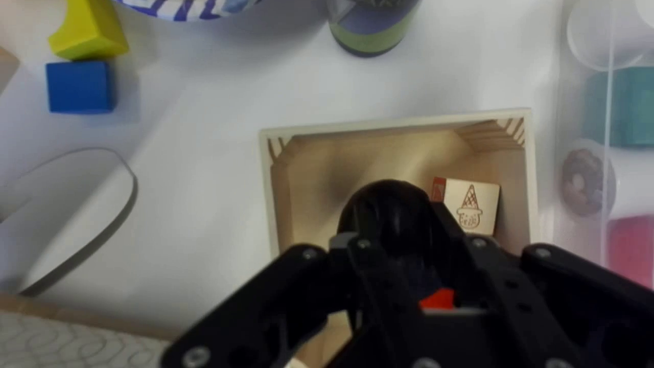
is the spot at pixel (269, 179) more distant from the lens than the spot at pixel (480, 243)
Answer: Yep.
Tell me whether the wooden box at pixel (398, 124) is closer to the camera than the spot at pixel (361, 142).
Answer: Yep.
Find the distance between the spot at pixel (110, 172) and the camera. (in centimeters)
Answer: 24.1 cm.
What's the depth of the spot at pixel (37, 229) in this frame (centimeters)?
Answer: 24.3 cm.
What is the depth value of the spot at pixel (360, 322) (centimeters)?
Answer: 10.7 cm.
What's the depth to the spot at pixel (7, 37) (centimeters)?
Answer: 23.7 cm.
